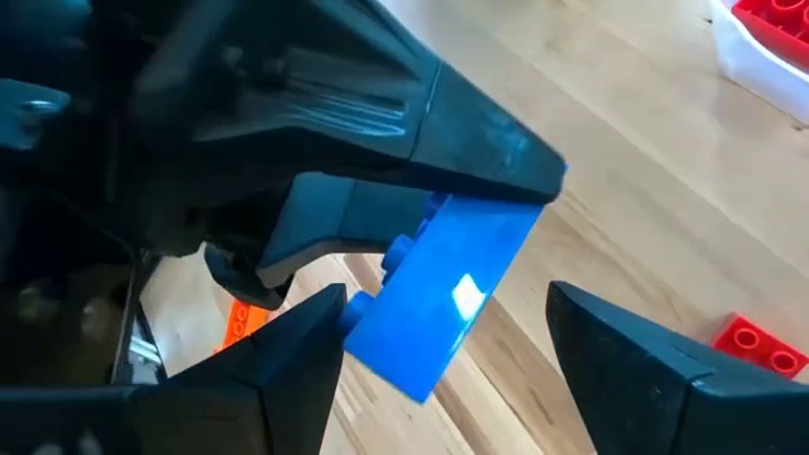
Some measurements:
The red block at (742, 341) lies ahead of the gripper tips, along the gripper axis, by 0.079 meters.
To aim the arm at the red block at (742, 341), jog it 0.159 meters to the right and 0.071 meters down.
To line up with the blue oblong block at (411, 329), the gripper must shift left.
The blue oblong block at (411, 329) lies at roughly 0.084 meters from the camera.
